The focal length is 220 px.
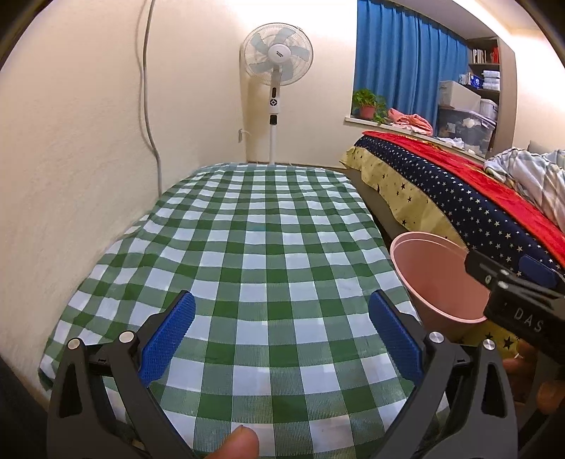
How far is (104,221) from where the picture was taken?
0.885 ft

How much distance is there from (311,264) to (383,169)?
0.706 meters

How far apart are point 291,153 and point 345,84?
718 millimetres

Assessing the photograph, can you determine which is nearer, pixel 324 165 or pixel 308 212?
pixel 308 212

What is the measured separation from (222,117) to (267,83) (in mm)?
525

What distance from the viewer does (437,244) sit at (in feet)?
1.336

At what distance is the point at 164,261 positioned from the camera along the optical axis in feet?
0.888

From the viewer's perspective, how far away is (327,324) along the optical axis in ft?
0.720

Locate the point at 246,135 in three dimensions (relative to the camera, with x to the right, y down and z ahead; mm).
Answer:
(-271, -715, 1507)

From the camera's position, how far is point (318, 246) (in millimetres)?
341

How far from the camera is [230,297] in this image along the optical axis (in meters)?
0.246

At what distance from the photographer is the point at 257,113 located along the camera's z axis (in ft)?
4.812

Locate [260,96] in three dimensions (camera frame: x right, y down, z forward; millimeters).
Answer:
(-168, -999, 1399)

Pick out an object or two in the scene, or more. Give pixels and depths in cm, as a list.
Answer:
- checked table (268, 247): 33.6 cm

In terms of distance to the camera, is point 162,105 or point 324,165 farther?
point 324,165

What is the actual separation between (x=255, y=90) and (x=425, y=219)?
1451 mm

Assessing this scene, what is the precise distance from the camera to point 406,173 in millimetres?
645

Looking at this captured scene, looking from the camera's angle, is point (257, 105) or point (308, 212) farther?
point (257, 105)
